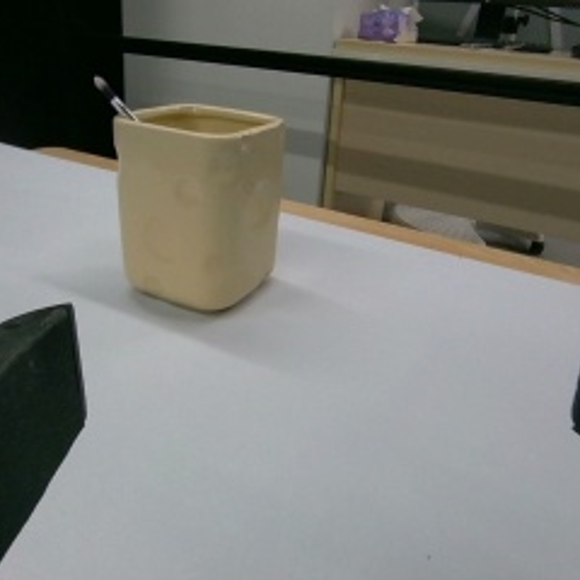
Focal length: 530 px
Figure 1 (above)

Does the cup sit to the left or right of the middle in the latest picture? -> left
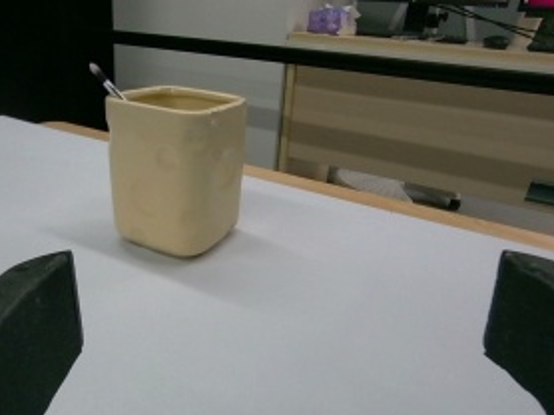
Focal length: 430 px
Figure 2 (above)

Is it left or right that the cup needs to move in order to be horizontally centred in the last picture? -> right
